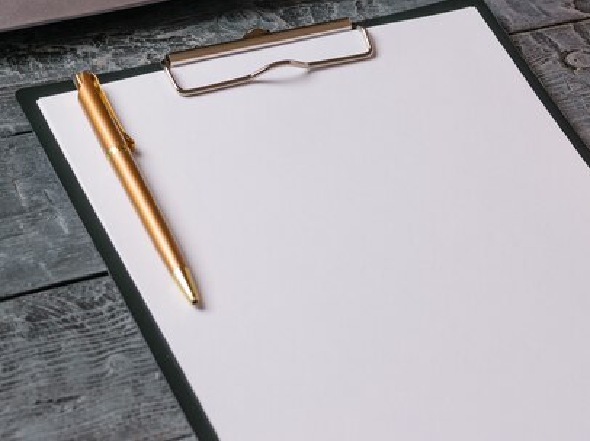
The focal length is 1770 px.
Looking at the picture, what's the actual width of the gold pen, in cm? Roughly is fine. Just the number. -> 1
Compute the real length of the metal clip on clipboard located at (265,42). Answer in cm. Roughly is fine. Just the number. -> 10
